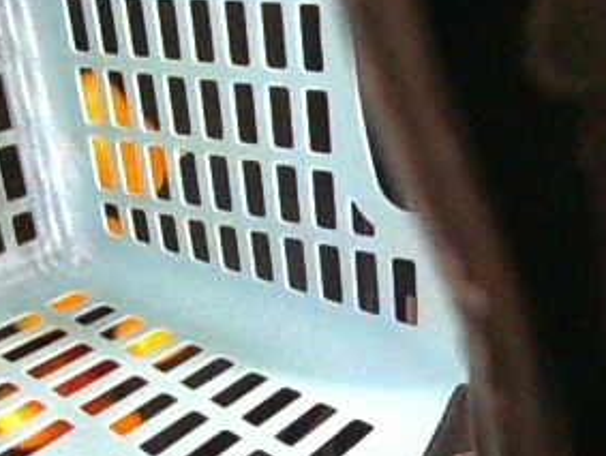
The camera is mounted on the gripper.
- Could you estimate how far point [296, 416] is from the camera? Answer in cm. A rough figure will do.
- 28 cm
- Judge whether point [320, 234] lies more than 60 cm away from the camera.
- nope
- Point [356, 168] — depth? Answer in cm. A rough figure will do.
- 28 cm
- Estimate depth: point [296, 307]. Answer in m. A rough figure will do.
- 0.31 m
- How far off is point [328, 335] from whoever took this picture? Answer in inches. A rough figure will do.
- 12 in
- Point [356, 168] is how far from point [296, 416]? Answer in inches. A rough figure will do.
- 3 in
